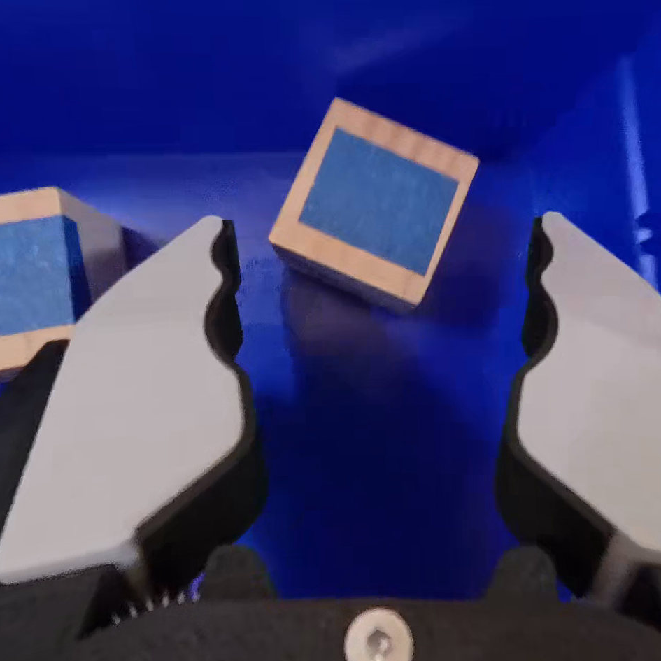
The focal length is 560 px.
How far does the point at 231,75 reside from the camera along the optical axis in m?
0.128

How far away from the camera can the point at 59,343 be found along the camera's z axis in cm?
9.6

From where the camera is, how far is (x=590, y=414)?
7.6 cm

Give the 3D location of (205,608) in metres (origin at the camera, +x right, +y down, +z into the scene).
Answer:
(-0.011, 0.025, 0.058)

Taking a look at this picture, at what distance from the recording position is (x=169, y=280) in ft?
0.349

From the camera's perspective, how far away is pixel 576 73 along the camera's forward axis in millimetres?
124

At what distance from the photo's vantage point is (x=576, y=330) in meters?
0.089

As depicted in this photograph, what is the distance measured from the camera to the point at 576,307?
9.3 cm

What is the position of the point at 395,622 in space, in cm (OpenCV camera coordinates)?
(0.7, 2.6, 5.5)

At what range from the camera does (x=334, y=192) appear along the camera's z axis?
0.131 m

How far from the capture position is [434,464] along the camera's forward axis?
16.6 cm

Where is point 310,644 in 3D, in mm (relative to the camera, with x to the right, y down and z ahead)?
(-1, 27, 54)
